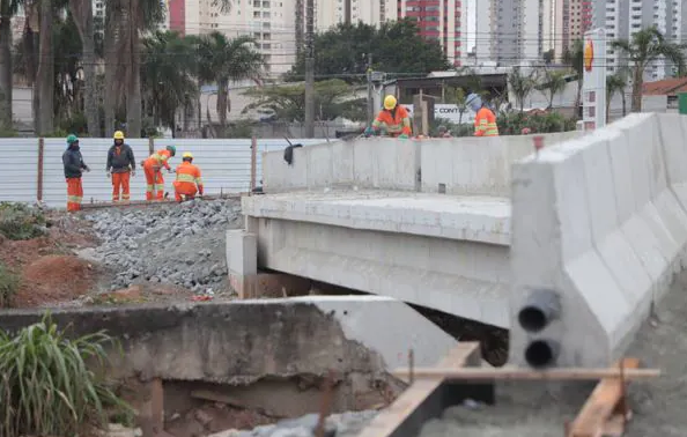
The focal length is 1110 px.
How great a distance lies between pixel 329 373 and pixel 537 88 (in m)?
59.0

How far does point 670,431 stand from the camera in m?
6.06

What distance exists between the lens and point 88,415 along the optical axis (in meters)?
8.75

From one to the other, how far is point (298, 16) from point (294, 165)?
126 ft

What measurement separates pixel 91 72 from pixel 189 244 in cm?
2489

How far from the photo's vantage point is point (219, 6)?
42002 millimetres

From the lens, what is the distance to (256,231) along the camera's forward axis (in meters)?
15.2

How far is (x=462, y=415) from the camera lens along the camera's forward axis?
637 centimetres

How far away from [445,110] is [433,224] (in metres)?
53.0

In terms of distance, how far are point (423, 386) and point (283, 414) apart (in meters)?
3.78

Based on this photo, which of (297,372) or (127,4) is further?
(127,4)

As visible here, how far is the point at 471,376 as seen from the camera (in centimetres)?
620

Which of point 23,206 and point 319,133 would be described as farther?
point 319,133

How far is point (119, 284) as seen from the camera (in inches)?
667

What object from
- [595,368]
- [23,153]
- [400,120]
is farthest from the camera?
[23,153]

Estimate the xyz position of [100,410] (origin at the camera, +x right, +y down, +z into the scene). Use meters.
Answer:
(-1.89, 1.50, 8.58)

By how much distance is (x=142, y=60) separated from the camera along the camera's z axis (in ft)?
197

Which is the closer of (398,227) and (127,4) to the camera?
(398,227)

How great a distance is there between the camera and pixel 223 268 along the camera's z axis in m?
16.6

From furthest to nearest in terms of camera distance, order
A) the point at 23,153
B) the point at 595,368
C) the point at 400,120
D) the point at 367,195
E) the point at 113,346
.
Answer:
1. the point at 23,153
2. the point at 400,120
3. the point at 367,195
4. the point at 113,346
5. the point at 595,368

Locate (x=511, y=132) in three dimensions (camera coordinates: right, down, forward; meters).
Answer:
(7.29, -3.73, 47.96)

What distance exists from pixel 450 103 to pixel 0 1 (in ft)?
95.1

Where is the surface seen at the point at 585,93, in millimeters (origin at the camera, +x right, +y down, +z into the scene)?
(4594, -2379, 20985)
